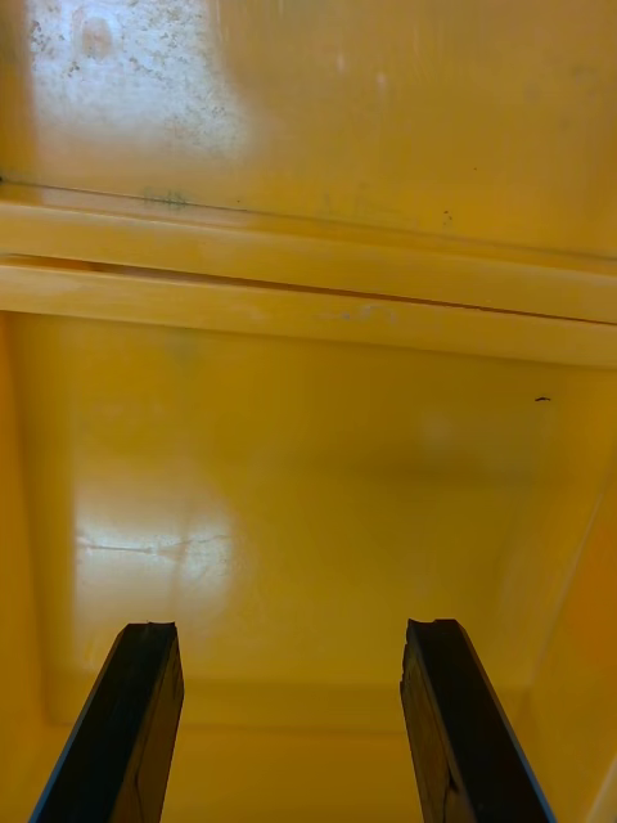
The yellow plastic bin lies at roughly 0.163 m from the camera.
